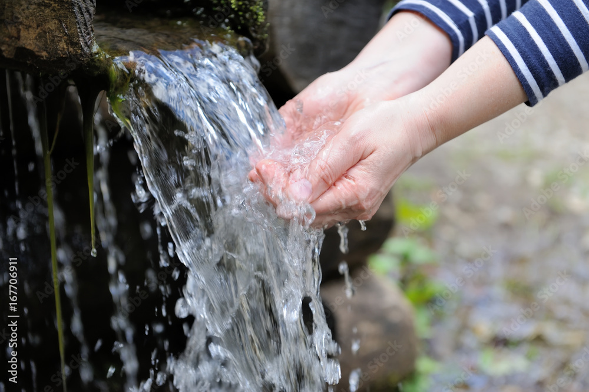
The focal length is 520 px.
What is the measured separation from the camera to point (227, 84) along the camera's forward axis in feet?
4.91

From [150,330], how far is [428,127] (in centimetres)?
126

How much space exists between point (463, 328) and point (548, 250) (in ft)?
3.19

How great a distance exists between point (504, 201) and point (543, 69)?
2835 mm

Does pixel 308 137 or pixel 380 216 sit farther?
pixel 380 216

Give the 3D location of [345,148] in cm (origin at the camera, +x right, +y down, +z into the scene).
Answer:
(13, -12, 127)

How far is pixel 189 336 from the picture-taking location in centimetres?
198

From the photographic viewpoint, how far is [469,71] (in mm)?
1309

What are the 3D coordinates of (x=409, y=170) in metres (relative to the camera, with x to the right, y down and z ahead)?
(0.97, -0.22, 4.38)

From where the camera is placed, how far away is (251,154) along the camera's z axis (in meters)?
1.49

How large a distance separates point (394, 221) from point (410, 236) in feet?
4.05

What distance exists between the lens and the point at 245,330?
164 cm

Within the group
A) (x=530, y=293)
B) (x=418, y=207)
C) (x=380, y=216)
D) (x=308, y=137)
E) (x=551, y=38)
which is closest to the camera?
(x=551, y=38)

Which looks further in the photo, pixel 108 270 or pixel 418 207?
pixel 418 207

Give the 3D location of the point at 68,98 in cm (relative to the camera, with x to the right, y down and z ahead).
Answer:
(-79, -34, 181)

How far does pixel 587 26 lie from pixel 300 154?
765mm

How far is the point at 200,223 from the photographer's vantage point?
149 centimetres

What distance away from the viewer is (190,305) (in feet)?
6.03

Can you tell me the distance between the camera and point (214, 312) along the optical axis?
1.65m

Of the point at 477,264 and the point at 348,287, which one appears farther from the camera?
the point at 477,264

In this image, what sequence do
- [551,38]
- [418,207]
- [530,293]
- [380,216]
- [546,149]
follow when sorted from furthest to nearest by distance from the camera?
[546,149], [418,207], [530,293], [380,216], [551,38]

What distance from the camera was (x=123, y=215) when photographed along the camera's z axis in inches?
73.6

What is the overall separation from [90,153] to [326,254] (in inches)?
46.8
